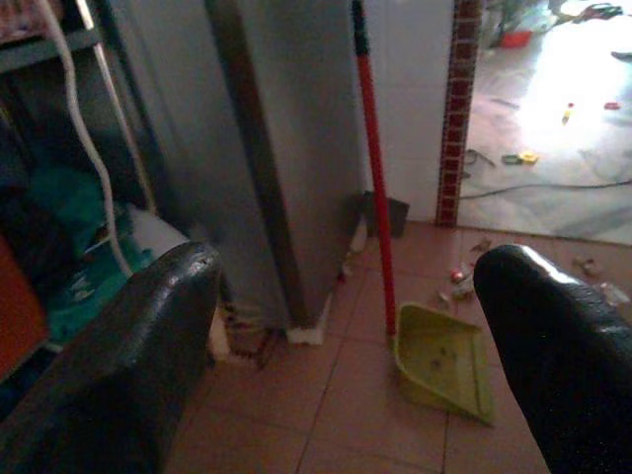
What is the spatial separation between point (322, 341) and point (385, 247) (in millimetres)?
422

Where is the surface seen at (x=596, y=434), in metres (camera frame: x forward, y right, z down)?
(0.061, 0.042, 0.030)

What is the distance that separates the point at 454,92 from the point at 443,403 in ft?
2.883

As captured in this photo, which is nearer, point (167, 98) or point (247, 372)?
point (167, 98)

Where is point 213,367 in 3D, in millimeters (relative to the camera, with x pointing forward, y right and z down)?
(1095, -287, 355)

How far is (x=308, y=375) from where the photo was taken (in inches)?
41.11

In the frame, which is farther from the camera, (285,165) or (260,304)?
(260,304)

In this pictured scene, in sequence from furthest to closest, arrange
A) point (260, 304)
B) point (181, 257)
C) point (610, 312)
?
point (260, 304), point (181, 257), point (610, 312)

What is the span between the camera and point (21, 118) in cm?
86.9

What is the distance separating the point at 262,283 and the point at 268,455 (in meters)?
0.386

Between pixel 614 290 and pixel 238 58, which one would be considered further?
pixel 614 290

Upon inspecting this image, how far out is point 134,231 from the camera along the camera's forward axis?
78.8 cm

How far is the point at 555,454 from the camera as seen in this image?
0.230 ft

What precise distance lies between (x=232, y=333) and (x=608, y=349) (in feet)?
3.563

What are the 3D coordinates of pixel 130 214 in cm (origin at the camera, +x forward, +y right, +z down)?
(83.6, -39.2, -4.8)

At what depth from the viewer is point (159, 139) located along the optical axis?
2.661ft

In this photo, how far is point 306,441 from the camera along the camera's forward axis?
0.911 meters

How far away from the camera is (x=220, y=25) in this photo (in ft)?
2.060

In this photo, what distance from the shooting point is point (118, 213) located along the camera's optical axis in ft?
2.728

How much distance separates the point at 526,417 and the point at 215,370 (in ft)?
3.628

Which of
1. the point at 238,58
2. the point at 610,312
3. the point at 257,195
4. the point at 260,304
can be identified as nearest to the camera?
the point at 610,312

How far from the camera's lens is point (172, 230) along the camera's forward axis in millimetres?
807

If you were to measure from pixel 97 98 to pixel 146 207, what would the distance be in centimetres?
22.5
